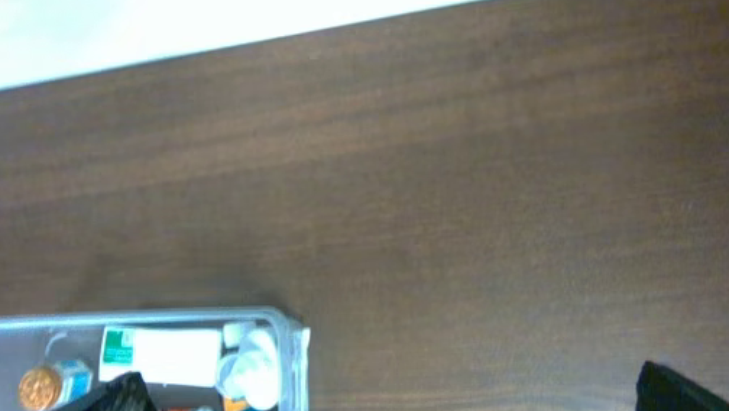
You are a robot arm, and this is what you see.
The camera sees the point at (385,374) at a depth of 44.2cm.
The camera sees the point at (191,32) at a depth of 52.5cm.
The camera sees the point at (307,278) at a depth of 47.5cm.
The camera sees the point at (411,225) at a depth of 47.0cm.
